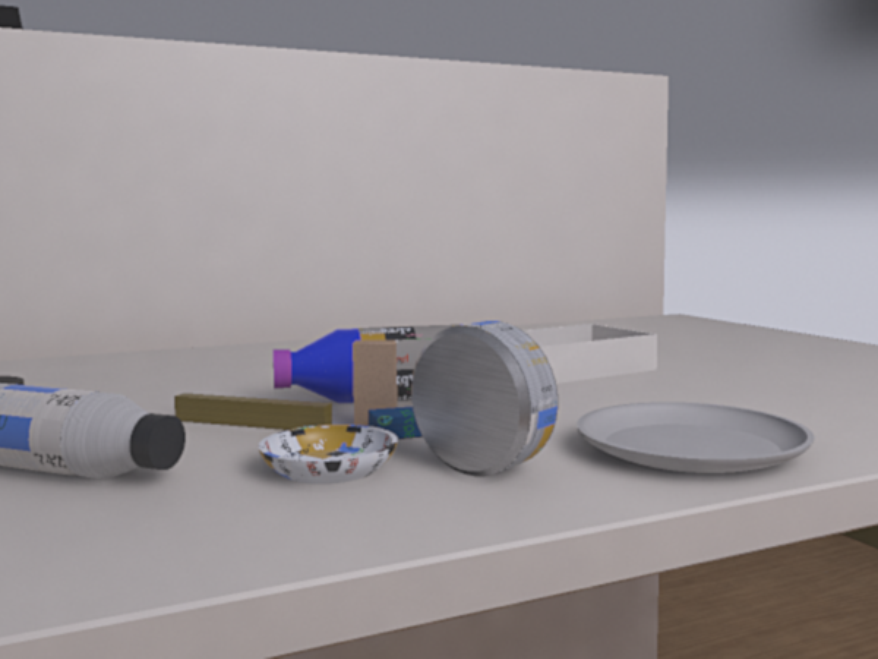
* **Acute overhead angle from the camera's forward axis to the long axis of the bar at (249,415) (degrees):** 71
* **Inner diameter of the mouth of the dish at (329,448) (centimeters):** 7
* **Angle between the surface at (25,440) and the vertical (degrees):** 1
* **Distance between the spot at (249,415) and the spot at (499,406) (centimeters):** 22
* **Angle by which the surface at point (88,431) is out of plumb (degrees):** 21
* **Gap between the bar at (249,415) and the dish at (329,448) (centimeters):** 4
